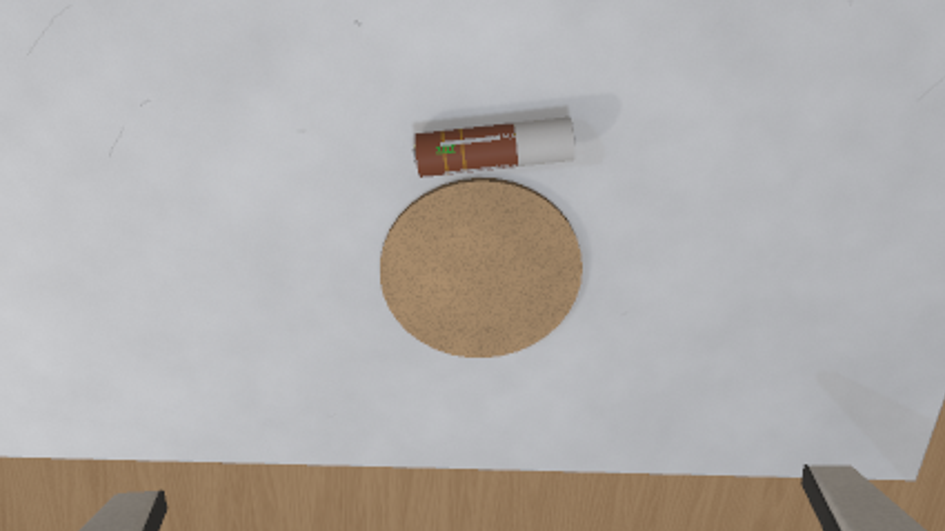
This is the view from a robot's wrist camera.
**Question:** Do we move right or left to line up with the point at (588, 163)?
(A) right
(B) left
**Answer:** A

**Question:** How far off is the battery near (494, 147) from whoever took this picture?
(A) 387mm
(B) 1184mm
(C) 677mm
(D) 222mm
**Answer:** A

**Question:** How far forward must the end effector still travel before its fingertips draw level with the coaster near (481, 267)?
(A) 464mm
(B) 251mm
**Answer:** B

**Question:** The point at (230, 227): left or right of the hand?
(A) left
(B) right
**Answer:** A

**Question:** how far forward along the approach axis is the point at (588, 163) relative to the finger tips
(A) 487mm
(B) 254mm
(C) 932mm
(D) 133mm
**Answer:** B

